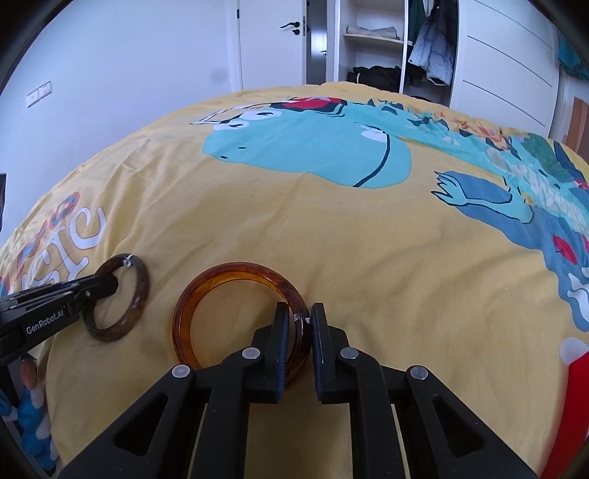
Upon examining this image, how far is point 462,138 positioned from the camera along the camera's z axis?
37.4 cm

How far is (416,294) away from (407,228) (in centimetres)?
6.0

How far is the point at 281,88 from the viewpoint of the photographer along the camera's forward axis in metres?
0.77

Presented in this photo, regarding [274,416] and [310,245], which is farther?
[310,245]

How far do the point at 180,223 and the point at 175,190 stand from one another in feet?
0.21

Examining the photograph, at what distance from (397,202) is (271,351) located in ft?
0.56

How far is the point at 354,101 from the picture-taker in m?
0.50

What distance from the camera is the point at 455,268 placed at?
138 mm

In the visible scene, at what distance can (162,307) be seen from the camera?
0.13 metres

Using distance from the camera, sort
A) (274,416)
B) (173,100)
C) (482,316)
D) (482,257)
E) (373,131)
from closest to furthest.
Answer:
(274,416) → (482,316) → (482,257) → (373,131) → (173,100)

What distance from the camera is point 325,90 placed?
2.152ft

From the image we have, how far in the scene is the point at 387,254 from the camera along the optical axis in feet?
0.49

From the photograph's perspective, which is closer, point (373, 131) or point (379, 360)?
point (379, 360)

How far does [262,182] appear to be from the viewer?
20.9 centimetres

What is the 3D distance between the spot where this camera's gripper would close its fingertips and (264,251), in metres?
0.05

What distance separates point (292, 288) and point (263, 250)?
0.144 ft

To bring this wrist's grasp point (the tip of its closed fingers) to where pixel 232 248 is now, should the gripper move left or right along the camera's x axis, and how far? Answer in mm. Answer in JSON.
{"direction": "left", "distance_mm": 49}

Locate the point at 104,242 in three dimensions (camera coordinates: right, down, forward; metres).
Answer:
(-0.197, -0.010, 0.167)

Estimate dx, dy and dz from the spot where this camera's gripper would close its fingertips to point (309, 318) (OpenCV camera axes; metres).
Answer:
(0.003, -0.004, -0.020)

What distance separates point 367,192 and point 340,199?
32mm

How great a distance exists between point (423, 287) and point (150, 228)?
0.23 meters

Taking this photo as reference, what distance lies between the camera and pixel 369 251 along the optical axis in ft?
0.50

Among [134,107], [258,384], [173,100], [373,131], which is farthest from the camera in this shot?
[173,100]

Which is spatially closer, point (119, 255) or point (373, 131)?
point (119, 255)

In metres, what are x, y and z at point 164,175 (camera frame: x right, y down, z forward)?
(-0.173, -0.098, 0.243)

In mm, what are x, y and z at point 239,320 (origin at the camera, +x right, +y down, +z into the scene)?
(-34, 39, 122)

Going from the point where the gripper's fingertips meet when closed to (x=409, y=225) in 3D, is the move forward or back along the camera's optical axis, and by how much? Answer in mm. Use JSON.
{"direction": "forward", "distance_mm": 40}
